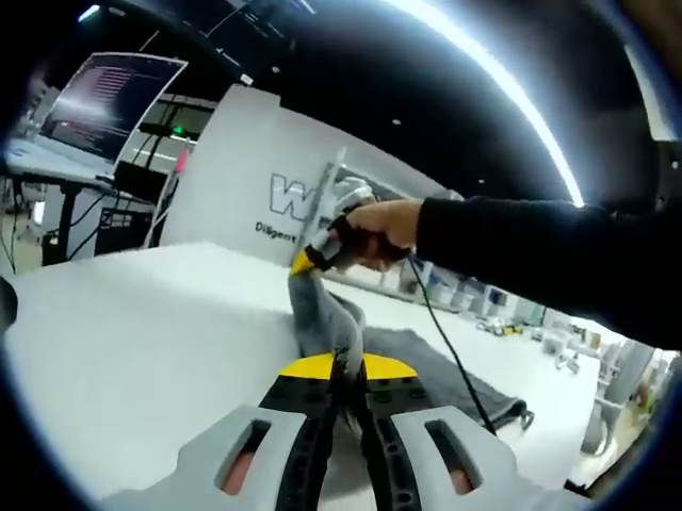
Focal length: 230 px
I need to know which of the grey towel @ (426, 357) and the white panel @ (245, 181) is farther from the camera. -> the white panel
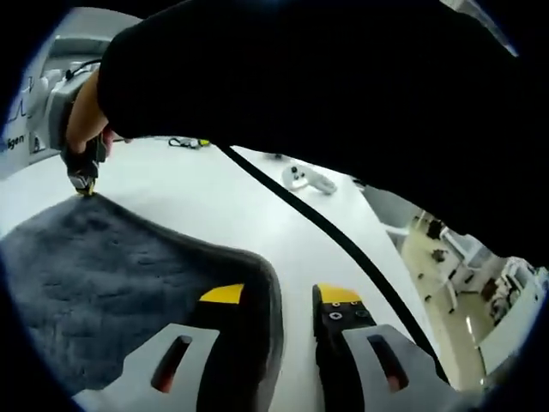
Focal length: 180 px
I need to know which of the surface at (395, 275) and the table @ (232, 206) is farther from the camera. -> the table @ (232, 206)
